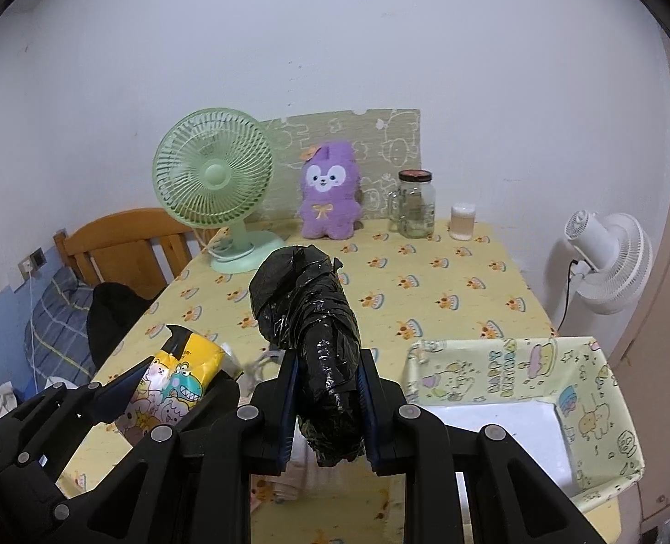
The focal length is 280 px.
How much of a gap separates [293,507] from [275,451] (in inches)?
7.71

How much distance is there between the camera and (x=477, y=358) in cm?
20.8

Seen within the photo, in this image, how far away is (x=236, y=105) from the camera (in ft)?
1.914

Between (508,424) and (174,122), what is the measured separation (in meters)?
0.920

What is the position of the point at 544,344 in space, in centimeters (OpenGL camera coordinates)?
(18.4, -6.0, -19.1)

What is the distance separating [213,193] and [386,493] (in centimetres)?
46.5

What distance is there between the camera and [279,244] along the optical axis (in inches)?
23.92

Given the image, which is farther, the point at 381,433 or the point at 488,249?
the point at 488,249

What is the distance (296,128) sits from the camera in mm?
610

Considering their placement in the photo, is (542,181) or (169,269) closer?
(542,181)

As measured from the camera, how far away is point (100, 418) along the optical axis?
8.8 cm

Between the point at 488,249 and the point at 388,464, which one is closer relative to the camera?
the point at 388,464

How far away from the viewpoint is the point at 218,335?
15.33 inches

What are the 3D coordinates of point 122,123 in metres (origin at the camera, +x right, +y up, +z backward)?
(-0.648, 0.475, -0.597)

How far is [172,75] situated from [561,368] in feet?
3.160

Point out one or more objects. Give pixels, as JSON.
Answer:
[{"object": "glass jar", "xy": [416, 203]}, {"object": "fabric storage box", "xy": [604, 412]}]

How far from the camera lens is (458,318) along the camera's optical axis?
370 millimetres

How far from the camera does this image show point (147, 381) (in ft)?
0.381
